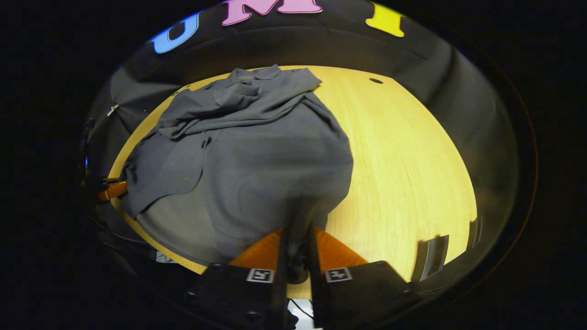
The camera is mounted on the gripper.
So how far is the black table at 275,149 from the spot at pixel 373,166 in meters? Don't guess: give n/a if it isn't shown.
n/a
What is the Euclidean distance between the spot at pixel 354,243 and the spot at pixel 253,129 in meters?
0.239 metres
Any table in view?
Yes
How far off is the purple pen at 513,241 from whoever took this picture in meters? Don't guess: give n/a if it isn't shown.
n/a
